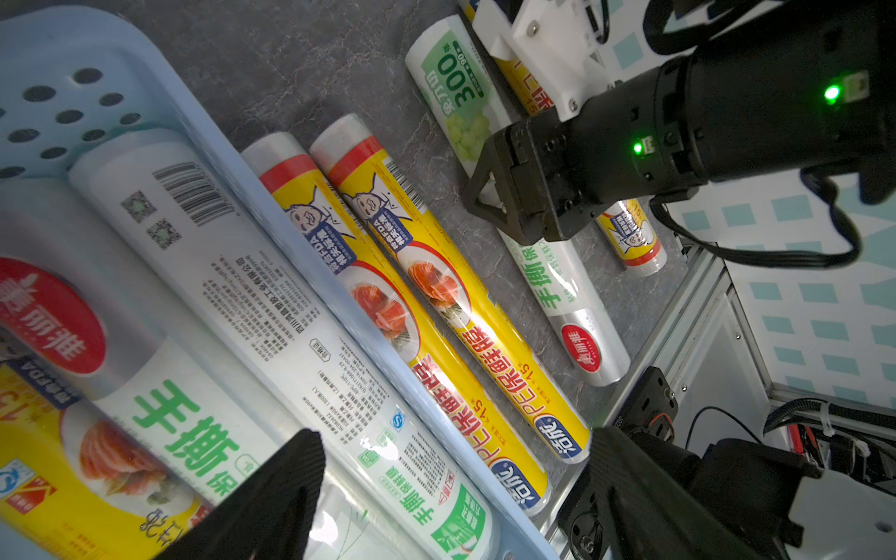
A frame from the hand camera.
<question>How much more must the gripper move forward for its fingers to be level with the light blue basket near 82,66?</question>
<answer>Around 62 millimeters.</answer>
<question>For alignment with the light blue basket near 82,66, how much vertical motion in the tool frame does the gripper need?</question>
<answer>98 millimeters up.</answer>
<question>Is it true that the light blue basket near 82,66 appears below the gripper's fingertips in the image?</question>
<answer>No.</answer>
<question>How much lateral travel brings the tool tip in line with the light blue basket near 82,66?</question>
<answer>125 millimeters to the left.</answer>
